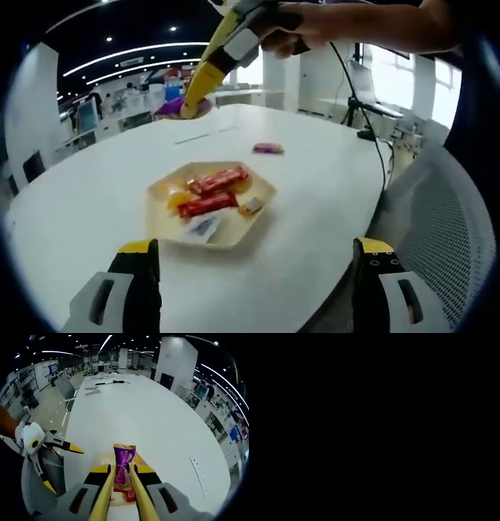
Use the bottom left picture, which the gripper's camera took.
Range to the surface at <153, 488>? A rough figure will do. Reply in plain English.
In this image, the depth of the surface at <153, 488> is roughly 0.05m.
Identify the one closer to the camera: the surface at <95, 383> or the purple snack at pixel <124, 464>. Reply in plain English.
In this photo, of the surface at <95, 383> and the purple snack at pixel <124, 464>, the one closer to the camera is the purple snack at pixel <124, 464>.
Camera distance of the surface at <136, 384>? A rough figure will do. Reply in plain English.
The camera sees the surface at <136, 384> at a depth of 0.90m.
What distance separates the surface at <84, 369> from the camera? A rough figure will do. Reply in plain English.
The surface at <84, 369> is at a depth of 4.13m.
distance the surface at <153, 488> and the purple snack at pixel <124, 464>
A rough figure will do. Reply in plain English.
The actual distance between the surface at <153, 488> and the purple snack at pixel <124, 464> is close to 0.07m.
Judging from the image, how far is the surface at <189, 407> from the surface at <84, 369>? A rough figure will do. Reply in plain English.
The Euclidean distance from the surface at <189, 407> to the surface at <84, 369> measures 6.27m.
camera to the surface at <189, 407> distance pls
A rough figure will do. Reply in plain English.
The camera sees the surface at <189, 407> at a depth of 0.71m.
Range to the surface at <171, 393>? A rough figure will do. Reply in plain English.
Looking through the camera, the surface at <171, 393> is about 0.88m away.
